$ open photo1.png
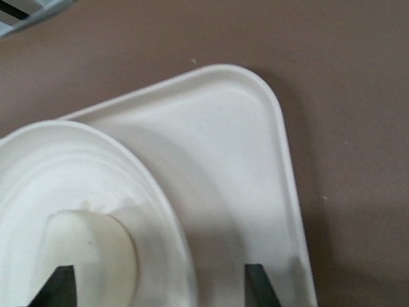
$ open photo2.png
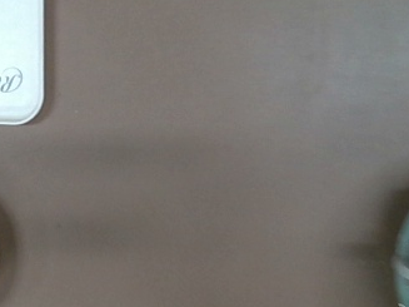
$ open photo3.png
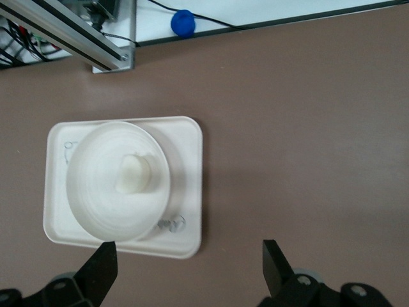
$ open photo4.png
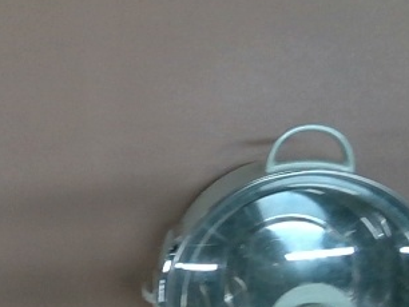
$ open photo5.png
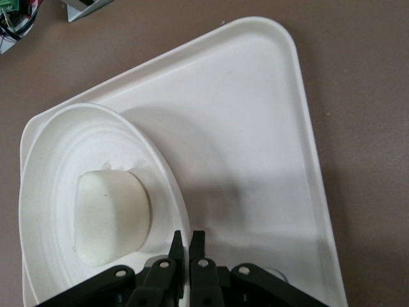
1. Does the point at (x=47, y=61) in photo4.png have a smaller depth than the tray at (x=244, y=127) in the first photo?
No.
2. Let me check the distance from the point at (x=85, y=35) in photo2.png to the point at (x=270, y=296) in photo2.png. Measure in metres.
0.336
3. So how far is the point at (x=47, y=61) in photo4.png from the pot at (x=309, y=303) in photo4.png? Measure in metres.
0.363
